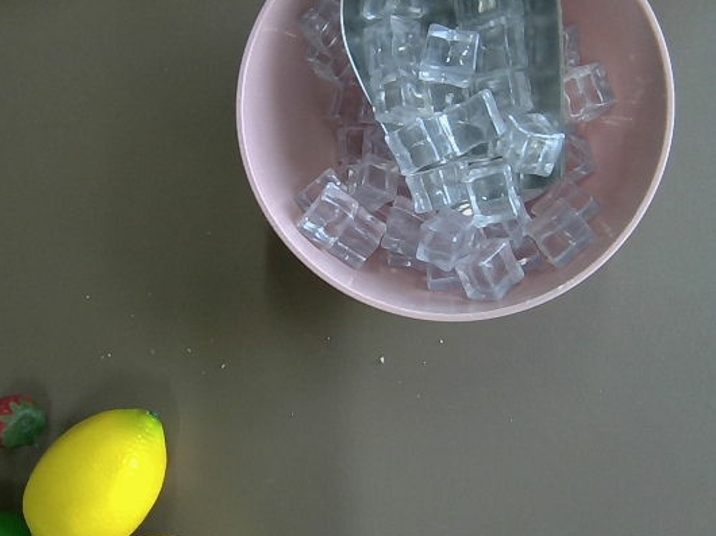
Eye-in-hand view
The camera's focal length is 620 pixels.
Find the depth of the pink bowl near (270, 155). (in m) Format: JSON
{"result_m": 0.315}
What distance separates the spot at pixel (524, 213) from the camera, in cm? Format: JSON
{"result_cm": 30.7}
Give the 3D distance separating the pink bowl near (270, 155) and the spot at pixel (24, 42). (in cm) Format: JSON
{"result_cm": 21.2}
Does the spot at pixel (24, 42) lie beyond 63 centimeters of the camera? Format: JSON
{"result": false}
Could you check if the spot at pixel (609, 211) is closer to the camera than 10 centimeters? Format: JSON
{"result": false}
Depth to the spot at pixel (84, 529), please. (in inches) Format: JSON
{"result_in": 13.0}
